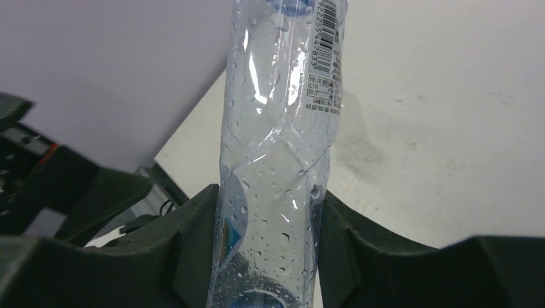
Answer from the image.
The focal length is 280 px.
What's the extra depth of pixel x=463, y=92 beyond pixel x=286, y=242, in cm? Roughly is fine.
37 centimeters
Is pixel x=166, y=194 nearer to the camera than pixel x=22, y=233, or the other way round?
Pixel x=22, y=233
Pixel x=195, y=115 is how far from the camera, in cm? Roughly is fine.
75 centimeters
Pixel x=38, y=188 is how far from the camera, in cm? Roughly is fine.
22 centimeters
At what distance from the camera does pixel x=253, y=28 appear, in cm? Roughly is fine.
11 centimeters
